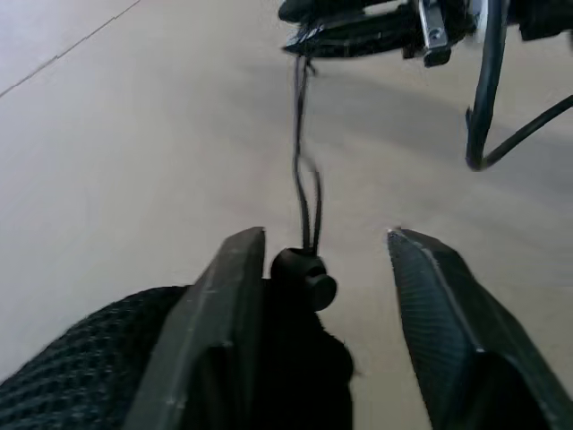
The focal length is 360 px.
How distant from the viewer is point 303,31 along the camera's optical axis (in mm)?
184

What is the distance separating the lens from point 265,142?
189mm

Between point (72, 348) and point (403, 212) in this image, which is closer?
point (72, 348)

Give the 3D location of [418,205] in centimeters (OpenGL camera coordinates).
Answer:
(6.9, 0.6, -18.4)

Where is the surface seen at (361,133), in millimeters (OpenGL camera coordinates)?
(44, 49, -208)

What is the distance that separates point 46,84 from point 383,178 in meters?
0.186

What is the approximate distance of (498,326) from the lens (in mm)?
62

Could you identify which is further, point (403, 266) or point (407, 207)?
point (407, 207)

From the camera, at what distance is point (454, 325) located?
0.063 metres

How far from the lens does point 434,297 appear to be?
7.0 cm

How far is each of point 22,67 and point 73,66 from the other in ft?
0.080

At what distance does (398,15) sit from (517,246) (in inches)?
5.14

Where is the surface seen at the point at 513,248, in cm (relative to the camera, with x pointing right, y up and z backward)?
(11.5, -1.6, -17.8)

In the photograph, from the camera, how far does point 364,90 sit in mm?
231

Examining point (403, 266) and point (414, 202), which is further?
point (414, 202)

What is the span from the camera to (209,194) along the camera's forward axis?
162 millimetres

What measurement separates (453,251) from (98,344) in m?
0.078

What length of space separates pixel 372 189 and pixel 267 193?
0.056 meters

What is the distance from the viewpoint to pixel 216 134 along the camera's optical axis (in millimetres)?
186

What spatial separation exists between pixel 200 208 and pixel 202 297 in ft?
0.300

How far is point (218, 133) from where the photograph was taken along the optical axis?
18.7cm
